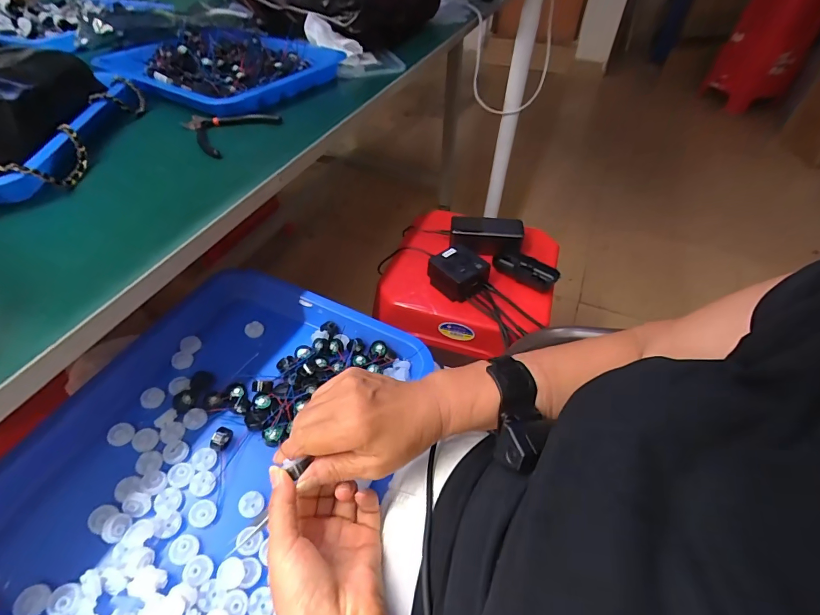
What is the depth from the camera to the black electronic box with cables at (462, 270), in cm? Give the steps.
Opposite edges: (427, 272), (489, 272)
Actual size across the view: about 10.1 cm
Size in the image = 489 - 427 = 62 px
Focal length: about 400 px
Distance from the camera = focal length * actual size / size in the image = 400 * 10.1 / 62 = 65.2 cm
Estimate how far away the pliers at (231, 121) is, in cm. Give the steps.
Opposite edges: (183, 125), (282, 123)
Actual size across the view: about 12.4 cm
Size in the image = sqrt((282 - 183)^2 + (125 - 123)^2) = 99 px
Distance from the camera = focal length * actual size / size in the image = 400 * 12.4 / 99 = 50.1 cm
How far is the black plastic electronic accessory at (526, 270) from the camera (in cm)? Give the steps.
Opposite edges: (494, 256), (555, 284)
Actual size across the view: about 11.1 cm
Size in the image = sqrt((555 - 494)^2 + (284 - 256)^2) = 67 px
Distance from the camera = focal length * actual size / size in the image = 400 * 11.1 / 67 = 66.3 cm
